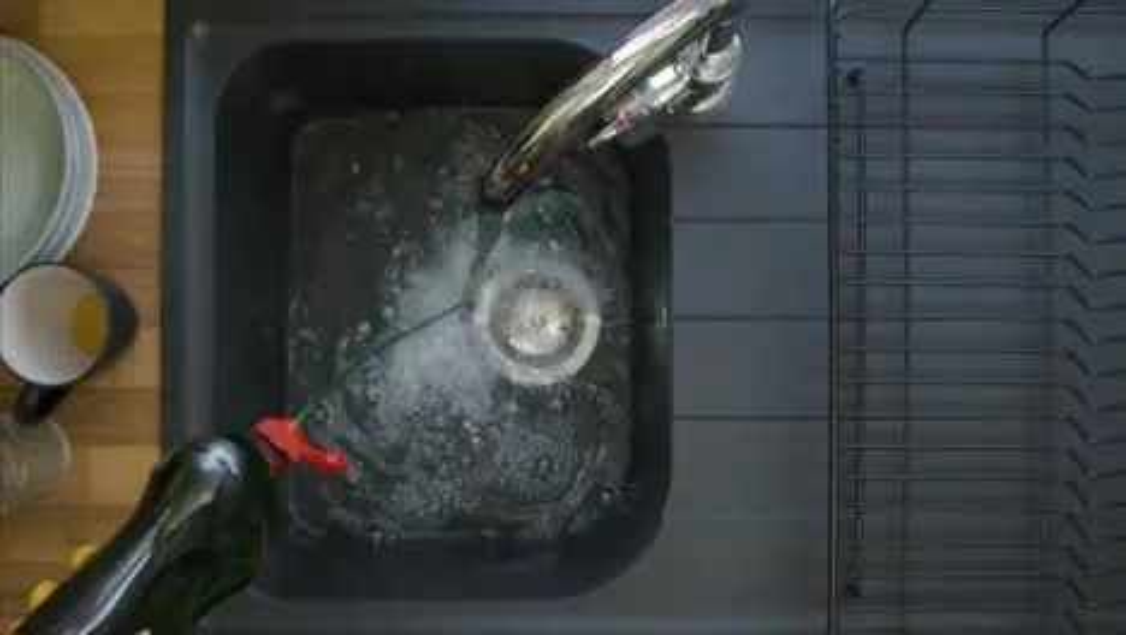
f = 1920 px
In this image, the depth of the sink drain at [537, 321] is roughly 153.7cm.
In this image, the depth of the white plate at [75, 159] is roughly 141.3cm.
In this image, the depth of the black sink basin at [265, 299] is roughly 152.3cm.
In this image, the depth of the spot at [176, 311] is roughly 143.3cm.
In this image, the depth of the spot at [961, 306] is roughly 144.2cm.
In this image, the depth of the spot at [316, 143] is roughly 156.2cm.
